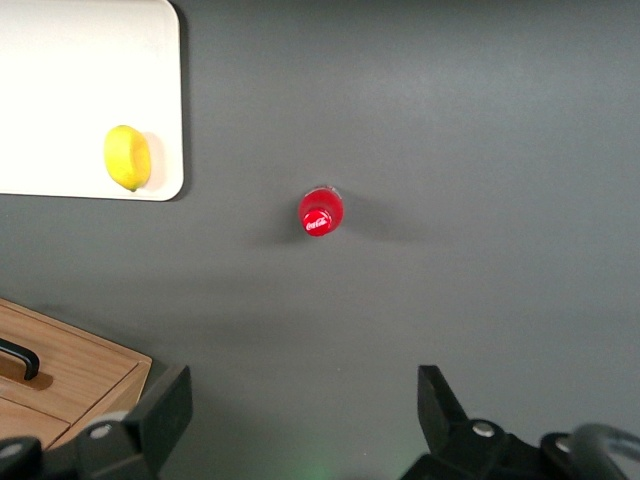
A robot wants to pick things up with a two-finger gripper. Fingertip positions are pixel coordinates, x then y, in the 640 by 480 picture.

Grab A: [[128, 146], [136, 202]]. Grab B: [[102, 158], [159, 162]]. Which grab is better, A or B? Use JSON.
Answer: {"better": "B", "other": "finger_hits_object"}

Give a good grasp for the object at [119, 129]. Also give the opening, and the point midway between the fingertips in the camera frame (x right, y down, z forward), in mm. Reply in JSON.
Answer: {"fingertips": [[102, 168], [161, 171]], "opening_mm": 83, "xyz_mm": [-263, -97, 523]}

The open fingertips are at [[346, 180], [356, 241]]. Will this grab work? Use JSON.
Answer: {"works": false, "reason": "misses"}

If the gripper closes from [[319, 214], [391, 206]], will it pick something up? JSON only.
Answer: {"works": false, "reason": "finger_hits_object"}

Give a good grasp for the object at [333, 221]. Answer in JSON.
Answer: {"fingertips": [[283, 217], [354, 213]]}

